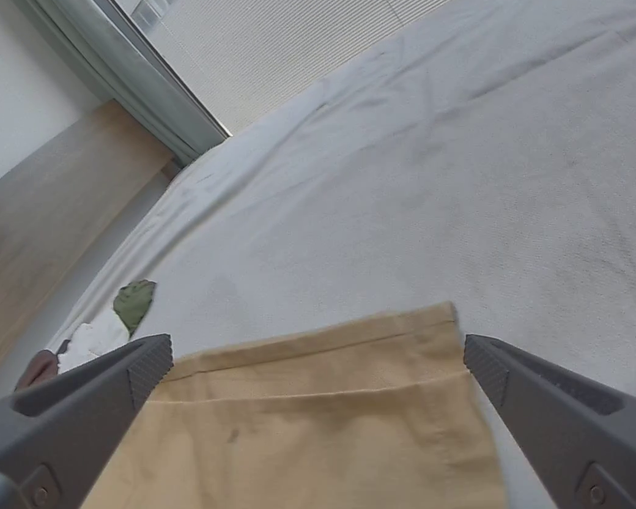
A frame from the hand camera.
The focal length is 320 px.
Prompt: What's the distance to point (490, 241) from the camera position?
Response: 17.9 centimetres

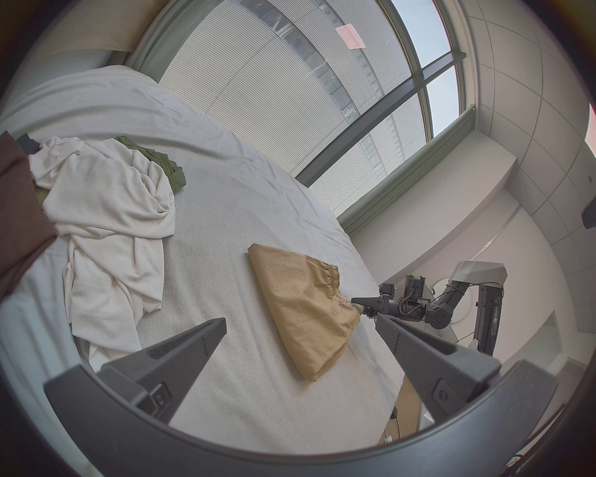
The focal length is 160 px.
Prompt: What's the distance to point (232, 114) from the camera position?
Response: 85.4 centimetres

